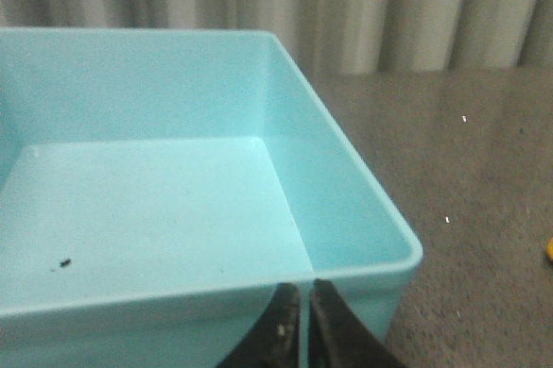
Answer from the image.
Question: You're trying to reach the blue box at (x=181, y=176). Move left or right?
Answer: left

Question: Give the along-axis distance from the fingertip plane to the blue box. Answer in mm.
Answer: 283

